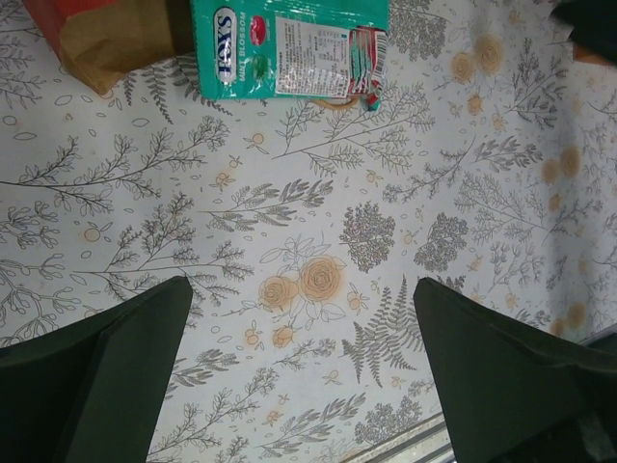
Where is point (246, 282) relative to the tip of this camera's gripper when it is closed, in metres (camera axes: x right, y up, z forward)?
(-0.047, -0.017, 0.147)

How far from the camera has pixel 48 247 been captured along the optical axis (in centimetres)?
23.8

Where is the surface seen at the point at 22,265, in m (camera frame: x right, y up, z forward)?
(-0.182, -0.018, 0.233)

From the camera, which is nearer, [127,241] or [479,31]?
[127,241]

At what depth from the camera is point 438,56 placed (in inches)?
13.89

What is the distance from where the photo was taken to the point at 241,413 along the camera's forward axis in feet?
1.00

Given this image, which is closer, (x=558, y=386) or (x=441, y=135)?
(x=558, y=386)

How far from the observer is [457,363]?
0.361 feet

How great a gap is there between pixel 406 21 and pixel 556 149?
24.9cm

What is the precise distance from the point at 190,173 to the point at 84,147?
0.223ft

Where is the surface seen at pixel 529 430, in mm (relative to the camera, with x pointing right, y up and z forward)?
(44, -39, 74)

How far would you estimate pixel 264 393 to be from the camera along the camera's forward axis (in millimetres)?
313

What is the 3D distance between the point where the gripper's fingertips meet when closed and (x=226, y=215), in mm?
152

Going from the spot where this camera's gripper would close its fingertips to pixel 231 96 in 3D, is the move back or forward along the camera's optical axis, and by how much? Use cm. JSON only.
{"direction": "forward", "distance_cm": 10.1}

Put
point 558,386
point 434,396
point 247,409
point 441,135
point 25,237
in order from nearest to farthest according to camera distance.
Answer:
point 558,386, point 25,237, point 247,409, point 441,135, point 434,396

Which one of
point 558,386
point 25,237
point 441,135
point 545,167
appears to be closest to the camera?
point 558,386

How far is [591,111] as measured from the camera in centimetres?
46.2

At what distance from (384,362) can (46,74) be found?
0.35m

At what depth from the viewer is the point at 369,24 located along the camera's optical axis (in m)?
0.28

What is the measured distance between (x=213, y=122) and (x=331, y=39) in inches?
4.14

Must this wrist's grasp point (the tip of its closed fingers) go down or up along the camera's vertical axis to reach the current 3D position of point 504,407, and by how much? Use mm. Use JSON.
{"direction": "down", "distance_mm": 20}

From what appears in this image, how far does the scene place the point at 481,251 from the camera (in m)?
0.41

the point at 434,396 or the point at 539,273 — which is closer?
the point at 434,396

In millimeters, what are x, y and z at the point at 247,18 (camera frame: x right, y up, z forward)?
(-41, 141, 240)

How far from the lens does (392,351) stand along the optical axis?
1.202 feet

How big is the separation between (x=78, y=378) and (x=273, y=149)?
239 mm

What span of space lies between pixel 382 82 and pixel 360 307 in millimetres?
195
